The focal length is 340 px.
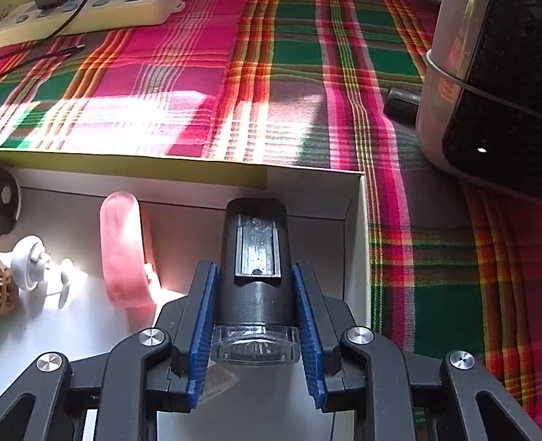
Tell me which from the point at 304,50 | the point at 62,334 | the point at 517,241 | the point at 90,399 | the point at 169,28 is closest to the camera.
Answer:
the point at 90,399

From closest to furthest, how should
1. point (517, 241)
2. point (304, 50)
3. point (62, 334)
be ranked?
point (62, 334)
point (517, 241)
point (304, 50)

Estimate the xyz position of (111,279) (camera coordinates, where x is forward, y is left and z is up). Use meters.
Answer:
(0.121, 0.061, -0.024)

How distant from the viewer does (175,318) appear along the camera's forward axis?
3.58 inches

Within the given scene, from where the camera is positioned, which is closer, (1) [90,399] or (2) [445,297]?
(1) [90,399]

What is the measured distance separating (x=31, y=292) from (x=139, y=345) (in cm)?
10.4

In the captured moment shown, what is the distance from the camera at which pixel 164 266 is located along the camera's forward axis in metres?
0.146

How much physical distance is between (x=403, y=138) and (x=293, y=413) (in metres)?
0.155

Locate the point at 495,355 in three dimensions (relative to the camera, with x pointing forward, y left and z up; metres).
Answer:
(0.123, -0.102, -0.064)

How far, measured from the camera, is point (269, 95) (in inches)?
8.07

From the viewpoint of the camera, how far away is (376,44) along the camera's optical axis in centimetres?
24.3

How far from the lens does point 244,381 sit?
12.2 centimetres

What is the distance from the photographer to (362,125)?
0.189 metres

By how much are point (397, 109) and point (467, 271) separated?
10.7 centimetres

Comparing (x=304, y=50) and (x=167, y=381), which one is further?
(x=304, y=50)

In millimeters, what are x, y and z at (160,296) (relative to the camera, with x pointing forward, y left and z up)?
(139, 47, -33)

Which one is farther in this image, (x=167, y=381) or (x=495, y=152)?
(x=495, y=152)

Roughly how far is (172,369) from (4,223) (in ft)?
0.463

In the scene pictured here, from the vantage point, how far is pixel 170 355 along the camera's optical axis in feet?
0.259

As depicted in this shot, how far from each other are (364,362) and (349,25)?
278 mm

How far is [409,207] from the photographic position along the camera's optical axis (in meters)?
0.163

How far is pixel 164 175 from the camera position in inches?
5.57

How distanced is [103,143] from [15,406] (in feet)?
0.553
